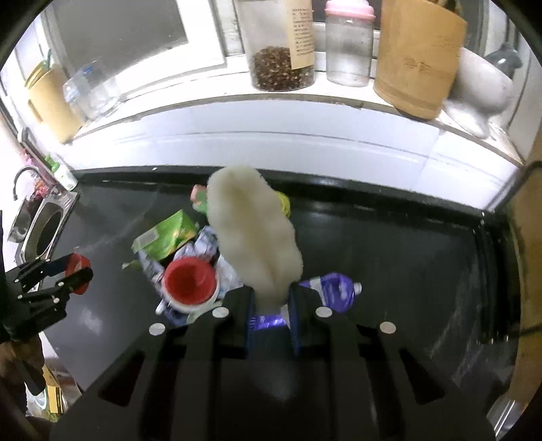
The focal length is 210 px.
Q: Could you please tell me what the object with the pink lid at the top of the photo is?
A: It is a clear jar with a pink lid.
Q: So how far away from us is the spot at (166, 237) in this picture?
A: 282 millimeters
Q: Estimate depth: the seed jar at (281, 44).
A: 162 millimeters
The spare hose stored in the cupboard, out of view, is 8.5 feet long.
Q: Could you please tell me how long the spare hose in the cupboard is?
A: The spare hose is 8.5 feet long.
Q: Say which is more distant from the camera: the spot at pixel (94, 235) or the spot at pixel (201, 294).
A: the spot at pixel (94, 235)
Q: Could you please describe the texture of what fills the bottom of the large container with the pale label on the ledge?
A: It has a grainy texture, made up of many small, dark brown pieces.
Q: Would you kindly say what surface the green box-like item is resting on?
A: The green item is resting on the dark, glossy countertop.
